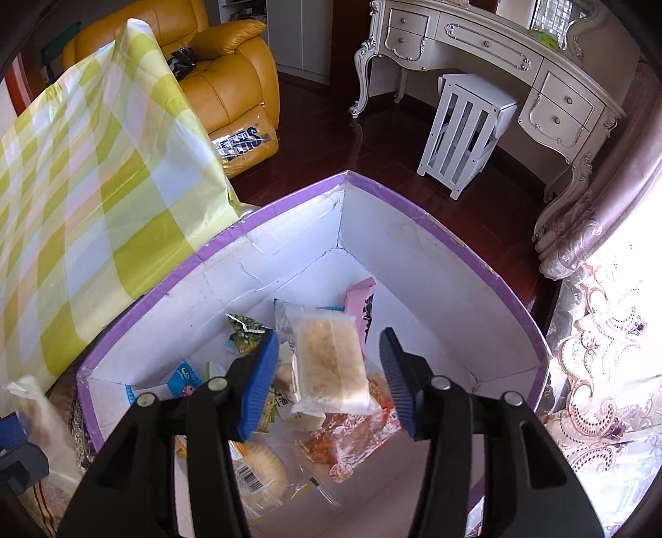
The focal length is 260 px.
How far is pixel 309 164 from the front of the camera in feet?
3.541

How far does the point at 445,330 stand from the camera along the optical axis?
245mm

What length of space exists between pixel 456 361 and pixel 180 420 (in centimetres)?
27.2

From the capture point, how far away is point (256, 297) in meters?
0.264

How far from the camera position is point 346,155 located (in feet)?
3.696

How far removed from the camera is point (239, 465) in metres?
0.162

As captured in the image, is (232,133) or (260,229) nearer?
(260,229)

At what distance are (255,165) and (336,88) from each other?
32.33 inches

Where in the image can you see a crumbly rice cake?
(331, 364)

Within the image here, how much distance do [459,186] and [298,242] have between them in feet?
3.204

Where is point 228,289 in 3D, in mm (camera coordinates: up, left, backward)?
(-16, 95, -226)

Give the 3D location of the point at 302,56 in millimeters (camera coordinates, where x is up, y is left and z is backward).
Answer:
(1659, 209, -1424)

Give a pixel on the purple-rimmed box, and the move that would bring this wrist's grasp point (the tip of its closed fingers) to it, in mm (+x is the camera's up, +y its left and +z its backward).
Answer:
[232, 240], offset (61, 75, -54)

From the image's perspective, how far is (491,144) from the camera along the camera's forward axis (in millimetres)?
856

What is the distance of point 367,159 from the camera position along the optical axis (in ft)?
3.682

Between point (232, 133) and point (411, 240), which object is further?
point (232, 133)

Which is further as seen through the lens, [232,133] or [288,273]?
[232,133]

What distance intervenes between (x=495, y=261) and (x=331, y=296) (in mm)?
907

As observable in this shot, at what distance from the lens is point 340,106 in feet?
4.566
